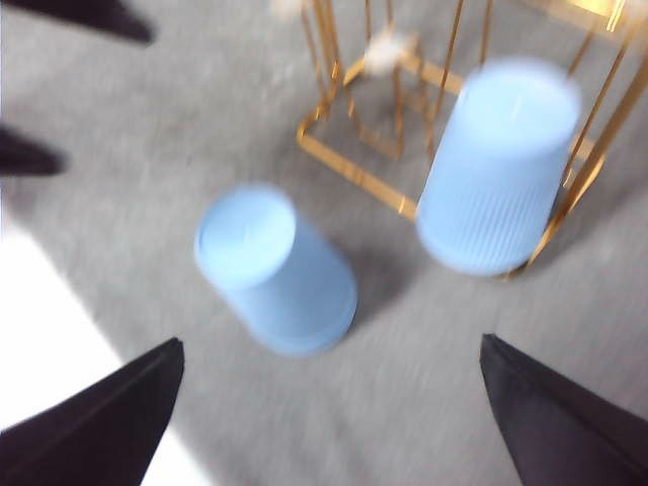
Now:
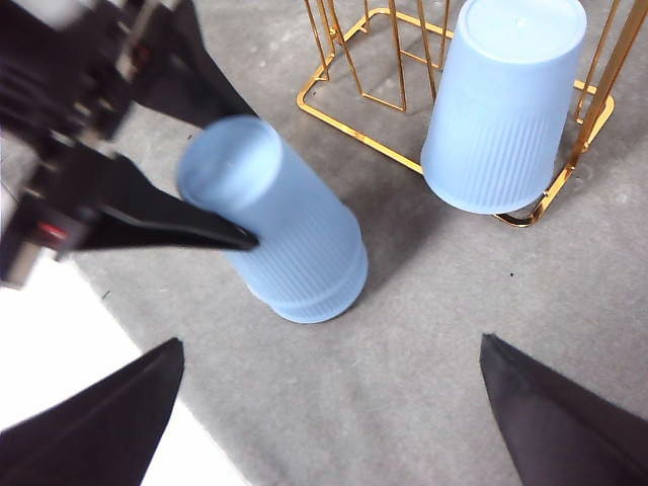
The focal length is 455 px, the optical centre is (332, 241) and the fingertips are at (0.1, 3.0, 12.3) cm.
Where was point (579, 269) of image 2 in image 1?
[561, 321]
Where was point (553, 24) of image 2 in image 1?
[546, 114]
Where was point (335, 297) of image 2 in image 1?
[325, 335]
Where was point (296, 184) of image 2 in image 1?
[305, 249]
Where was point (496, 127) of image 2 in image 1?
[490, 199]
